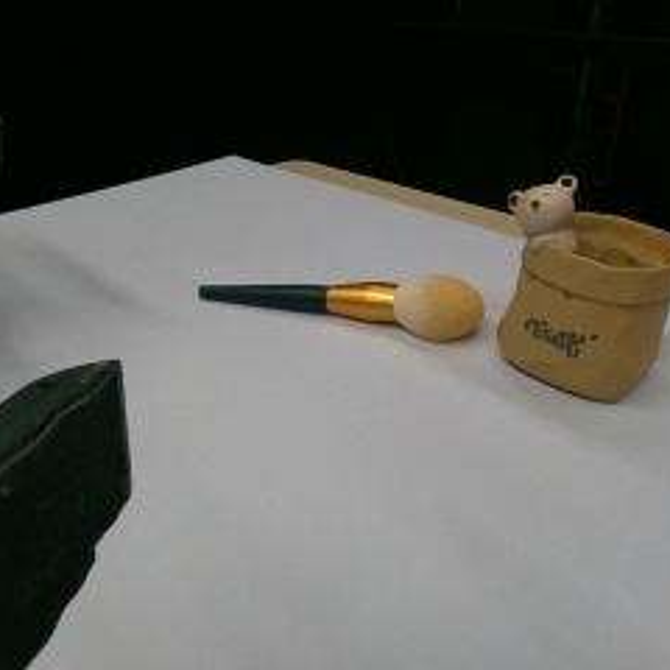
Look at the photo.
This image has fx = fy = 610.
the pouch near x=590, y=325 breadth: 7.4 cm
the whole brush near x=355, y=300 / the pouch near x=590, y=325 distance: 14.3 cm
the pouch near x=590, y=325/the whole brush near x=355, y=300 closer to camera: the pouch
